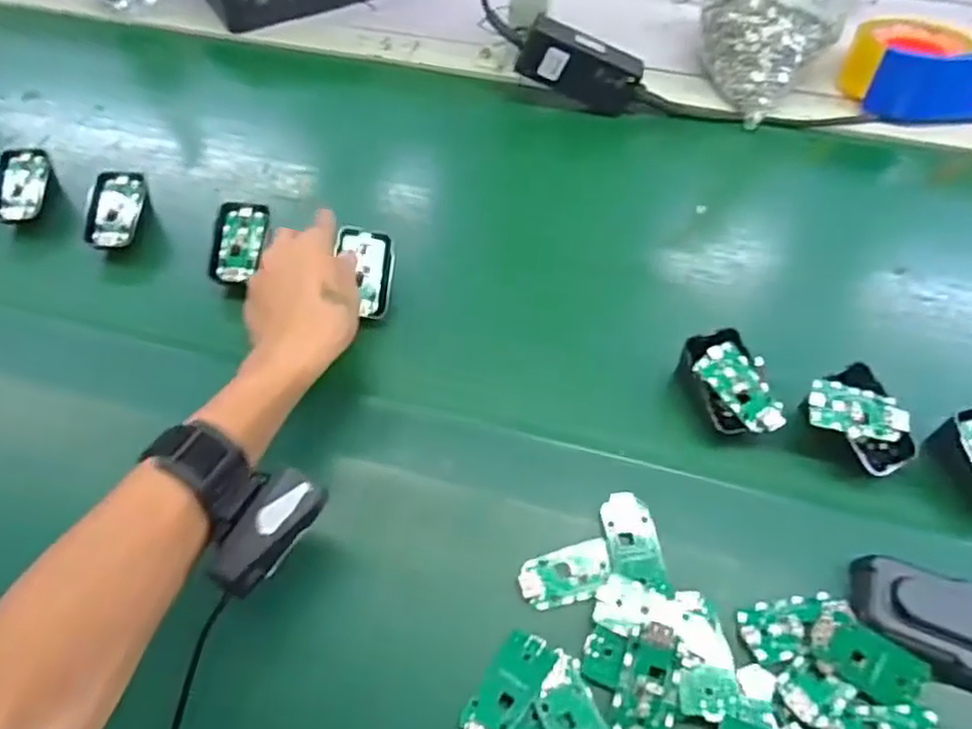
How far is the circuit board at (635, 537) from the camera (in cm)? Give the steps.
Edge pixels: (624, 491), (648, 587)
Actual size: about 6.0 cm
Size in pixels = sqrt((648 - 624)^2 + (587 - 491)^2) = 99 px
Focal length: about 680 px
Depth = focal length * actual size / size in pixels = 680 * 6.0 / 99 = 41.2 cm
